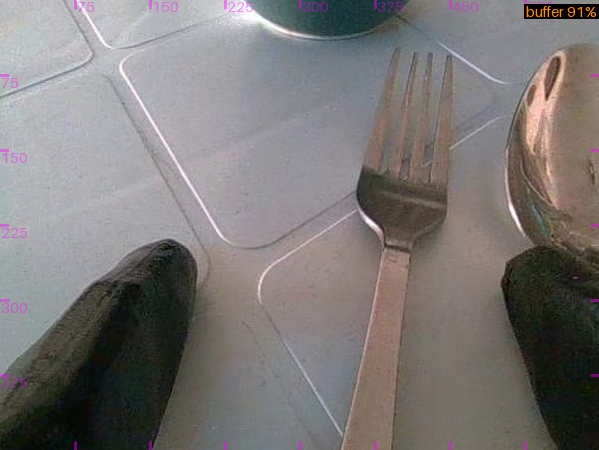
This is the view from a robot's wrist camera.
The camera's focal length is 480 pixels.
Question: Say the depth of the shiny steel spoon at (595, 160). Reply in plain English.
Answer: I'd estimate 4.2 in.

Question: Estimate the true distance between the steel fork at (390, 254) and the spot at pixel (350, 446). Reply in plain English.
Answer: My estimate is 1.7 in.

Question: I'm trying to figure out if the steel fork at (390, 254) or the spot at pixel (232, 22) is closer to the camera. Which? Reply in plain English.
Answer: The steel fork at (390, 254) is nearer the lens.

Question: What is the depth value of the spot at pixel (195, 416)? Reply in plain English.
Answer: That's 3.5 in.

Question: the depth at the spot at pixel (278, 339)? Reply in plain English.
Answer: It's about 3.8 in away.

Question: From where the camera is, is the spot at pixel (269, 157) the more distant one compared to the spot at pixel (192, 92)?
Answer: No.

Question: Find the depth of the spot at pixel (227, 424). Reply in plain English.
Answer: Depth: 3.4 in.

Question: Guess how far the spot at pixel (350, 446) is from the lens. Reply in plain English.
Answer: The depth is 3.1 in.

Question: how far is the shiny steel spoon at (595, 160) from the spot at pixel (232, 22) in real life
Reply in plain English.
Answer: Roughly 5.2 in in a straight line.

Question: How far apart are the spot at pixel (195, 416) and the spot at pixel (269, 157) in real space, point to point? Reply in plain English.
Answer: Just about 2.7 in.

